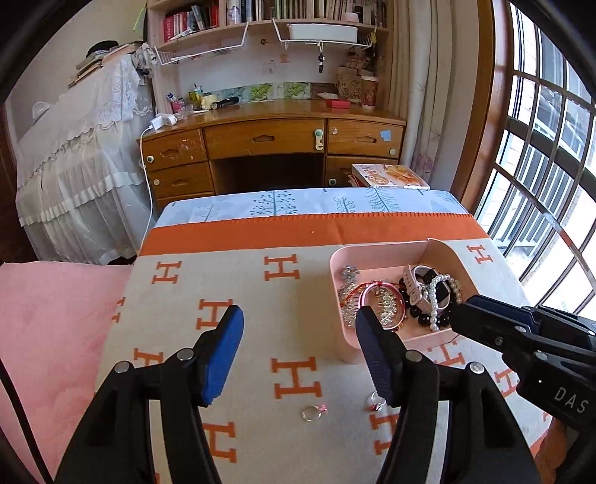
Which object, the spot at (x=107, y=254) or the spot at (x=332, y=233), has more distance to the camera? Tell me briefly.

I think the spot at (x=107, y=254).

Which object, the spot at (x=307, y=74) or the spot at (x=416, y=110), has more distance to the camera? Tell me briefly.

I think the spot at (x=307, y=74).

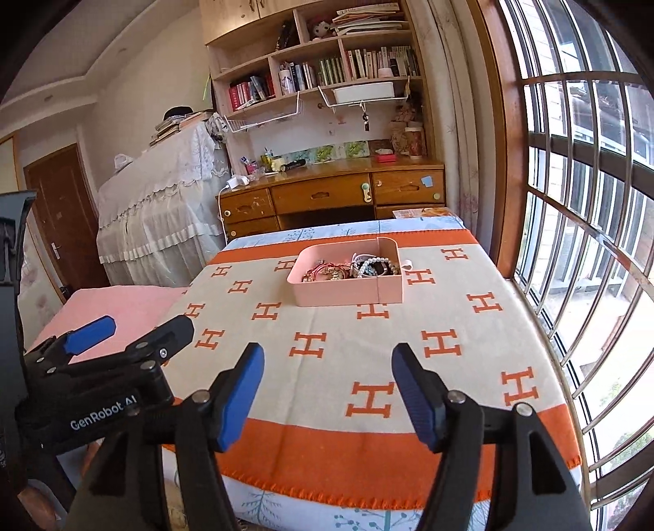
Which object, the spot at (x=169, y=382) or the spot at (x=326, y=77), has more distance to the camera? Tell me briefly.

I think the spot at (x=326, y=77).

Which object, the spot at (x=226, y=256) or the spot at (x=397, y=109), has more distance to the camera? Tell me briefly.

I think the spot at (x=397, y=109).

